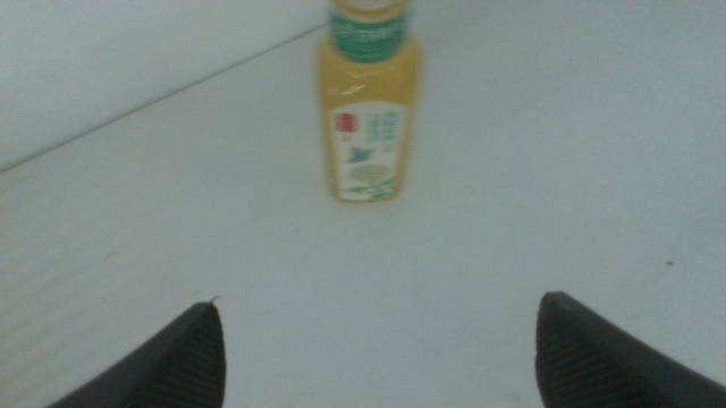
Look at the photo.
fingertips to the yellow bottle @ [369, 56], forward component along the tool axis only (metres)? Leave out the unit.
0.17
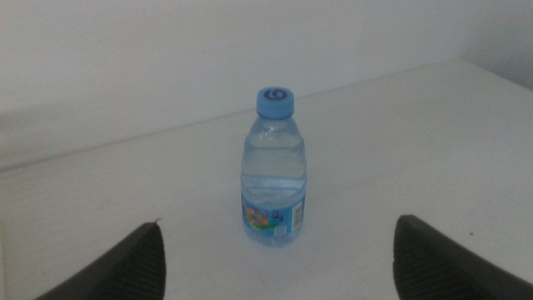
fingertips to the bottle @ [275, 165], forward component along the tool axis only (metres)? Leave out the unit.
0.20
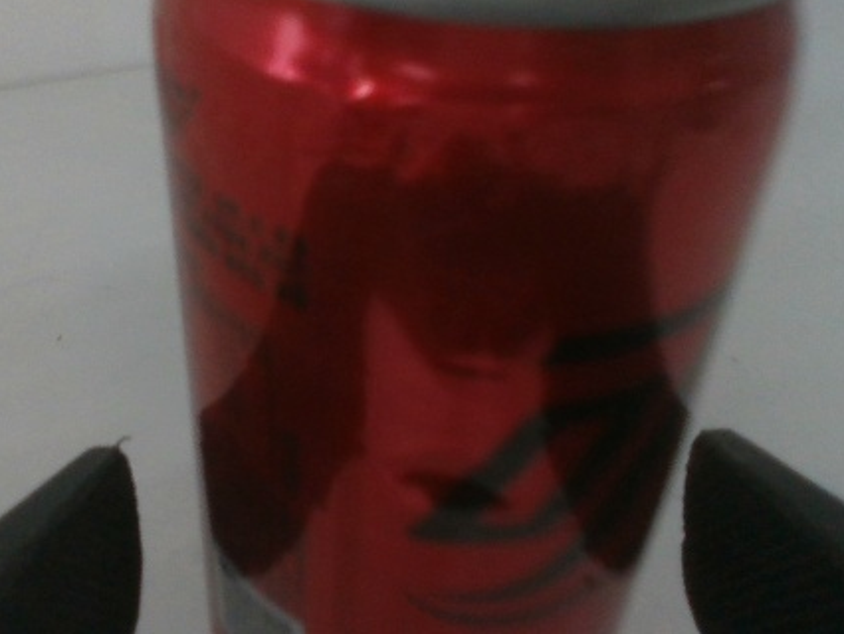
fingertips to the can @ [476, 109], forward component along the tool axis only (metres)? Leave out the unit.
0.28
